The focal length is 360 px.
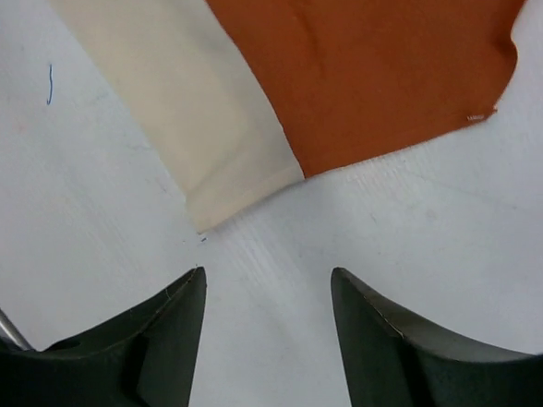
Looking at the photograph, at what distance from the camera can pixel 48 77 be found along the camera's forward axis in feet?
0.724

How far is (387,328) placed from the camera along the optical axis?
0.086 m

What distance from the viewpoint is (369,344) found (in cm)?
9.2

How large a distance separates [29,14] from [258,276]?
0.210 m

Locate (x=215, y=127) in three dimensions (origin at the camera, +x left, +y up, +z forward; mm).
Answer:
(34, 46, 221)

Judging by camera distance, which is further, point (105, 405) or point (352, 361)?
point (352, 361)

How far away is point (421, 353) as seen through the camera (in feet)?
0.226

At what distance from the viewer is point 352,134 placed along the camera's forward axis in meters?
0.215

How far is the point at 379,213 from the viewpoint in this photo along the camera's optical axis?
8.91 inches

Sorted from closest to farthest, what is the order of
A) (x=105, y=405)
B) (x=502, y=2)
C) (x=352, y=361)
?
1. (x=105, y=405)
2. (x=352, y=361)
3. (x=502, y=2)

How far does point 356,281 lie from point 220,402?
0.201 meters

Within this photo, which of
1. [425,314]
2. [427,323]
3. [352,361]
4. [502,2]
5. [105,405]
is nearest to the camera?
[105,405]

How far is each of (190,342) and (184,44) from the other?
167mm

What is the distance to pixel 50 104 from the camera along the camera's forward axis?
0.737ft

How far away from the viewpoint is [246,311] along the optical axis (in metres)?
0.250

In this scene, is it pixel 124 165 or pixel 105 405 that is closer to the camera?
pixel 105 405

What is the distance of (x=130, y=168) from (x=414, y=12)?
0.189 meters

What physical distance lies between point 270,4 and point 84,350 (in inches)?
7.65

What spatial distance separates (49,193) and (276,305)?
0.170 metres

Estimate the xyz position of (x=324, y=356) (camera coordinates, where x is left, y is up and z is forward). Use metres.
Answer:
(-0.037, -0.108, 0.254)

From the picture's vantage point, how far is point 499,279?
0.757 ft

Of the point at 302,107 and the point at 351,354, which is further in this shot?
the point at 302,107

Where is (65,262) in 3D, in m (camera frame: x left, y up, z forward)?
(0.144, -0.041, 0.251)
